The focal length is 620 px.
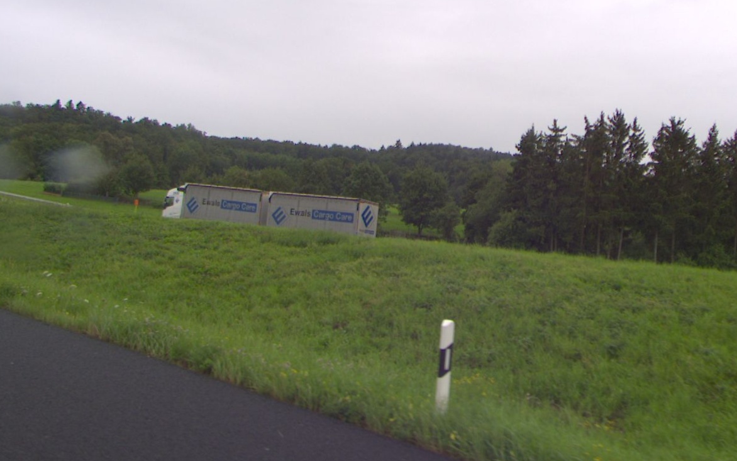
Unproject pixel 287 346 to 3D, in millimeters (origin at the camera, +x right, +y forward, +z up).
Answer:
(-1189, 9488, -1685)

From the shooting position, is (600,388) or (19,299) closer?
(600,388)

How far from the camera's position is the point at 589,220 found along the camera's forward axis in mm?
60102

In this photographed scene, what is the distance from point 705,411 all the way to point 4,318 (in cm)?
888

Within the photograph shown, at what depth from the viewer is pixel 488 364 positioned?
8.73 metres

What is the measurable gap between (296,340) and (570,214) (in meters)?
54.2

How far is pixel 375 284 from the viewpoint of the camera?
41.7 feet

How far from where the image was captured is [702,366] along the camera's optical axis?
25.9 ft

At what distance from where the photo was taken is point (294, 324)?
429 inches

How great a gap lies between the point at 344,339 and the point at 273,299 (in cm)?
287

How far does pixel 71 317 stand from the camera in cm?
889

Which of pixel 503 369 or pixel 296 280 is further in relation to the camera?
pixel 296 280

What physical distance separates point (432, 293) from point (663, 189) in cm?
5665

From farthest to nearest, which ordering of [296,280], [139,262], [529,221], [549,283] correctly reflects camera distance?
[529,221] > [139,262] > [296,280] > [549,283]

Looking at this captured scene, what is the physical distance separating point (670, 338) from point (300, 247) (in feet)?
33.4

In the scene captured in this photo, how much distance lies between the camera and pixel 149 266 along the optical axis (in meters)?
15.3

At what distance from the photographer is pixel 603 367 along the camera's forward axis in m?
8.23

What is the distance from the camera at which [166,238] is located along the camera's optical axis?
1859 cm

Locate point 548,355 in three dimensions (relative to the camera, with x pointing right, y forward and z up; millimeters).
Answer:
(2631, 8762, -1754)

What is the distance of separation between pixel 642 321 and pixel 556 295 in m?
1.91

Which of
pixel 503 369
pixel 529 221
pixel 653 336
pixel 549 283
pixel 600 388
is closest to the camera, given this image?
pixel 600 388

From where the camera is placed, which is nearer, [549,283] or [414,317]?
[414,317]

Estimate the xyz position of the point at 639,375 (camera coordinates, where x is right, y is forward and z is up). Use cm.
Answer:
(361, 783, -186)
